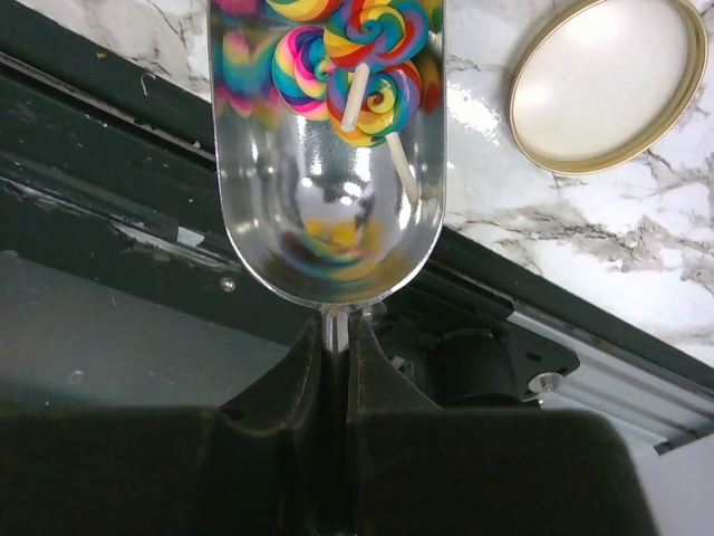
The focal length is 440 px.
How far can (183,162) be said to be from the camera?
24.2 centimetres

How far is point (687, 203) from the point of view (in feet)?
0.852

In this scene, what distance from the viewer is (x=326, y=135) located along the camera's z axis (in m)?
0.121

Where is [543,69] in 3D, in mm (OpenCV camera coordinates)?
(87, -95, 206)

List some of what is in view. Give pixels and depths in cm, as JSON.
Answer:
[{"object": "metal scoop", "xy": [329, 212], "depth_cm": 12.2}, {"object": "round cream lid", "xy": [608, 84], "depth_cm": 21.1}]

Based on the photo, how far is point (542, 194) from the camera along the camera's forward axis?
255 millimetres

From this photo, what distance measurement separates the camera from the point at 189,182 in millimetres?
251

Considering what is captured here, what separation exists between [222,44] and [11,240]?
0.824ft

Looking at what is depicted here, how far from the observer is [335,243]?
0.121 meters

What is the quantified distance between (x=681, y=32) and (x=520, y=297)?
0.185 meters

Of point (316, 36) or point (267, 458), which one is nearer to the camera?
point (267, 458)

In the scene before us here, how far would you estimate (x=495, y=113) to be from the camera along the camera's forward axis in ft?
0.727

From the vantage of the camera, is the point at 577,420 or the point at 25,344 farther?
the point at 25,344

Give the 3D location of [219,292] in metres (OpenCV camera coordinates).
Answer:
(-0.098, 0.015, 0.304)

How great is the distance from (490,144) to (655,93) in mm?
81

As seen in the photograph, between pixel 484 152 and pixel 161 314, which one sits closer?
pixel 484 152

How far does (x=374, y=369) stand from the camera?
0.096m
